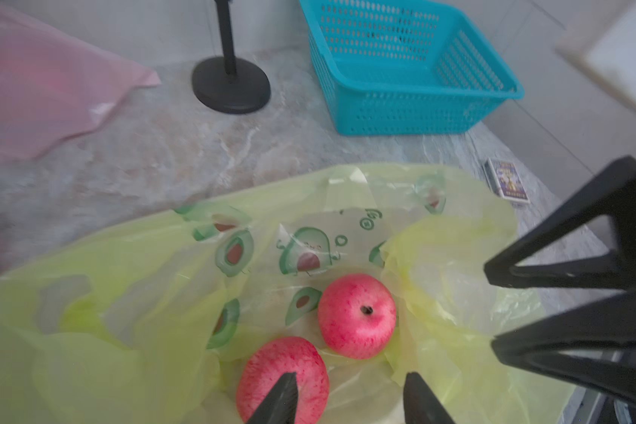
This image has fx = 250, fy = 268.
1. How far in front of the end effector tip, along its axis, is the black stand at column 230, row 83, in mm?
373 millimeters
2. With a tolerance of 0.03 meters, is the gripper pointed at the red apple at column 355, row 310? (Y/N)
N
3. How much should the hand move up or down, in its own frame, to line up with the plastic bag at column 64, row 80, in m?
Up 0.103 meters
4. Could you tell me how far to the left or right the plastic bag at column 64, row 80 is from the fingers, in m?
Left 0.280 meters
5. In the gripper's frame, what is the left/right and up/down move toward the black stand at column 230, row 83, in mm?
Left 184 millimeters, then up 107 millimeters
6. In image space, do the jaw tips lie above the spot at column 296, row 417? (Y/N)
Y
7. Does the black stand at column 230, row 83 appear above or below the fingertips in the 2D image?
Above
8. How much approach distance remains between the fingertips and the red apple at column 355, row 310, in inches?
4.1 inches
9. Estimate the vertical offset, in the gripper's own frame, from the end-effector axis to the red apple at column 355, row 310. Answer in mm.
Down 63 millimeters
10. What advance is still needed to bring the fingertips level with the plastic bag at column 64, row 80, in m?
0.220 meters
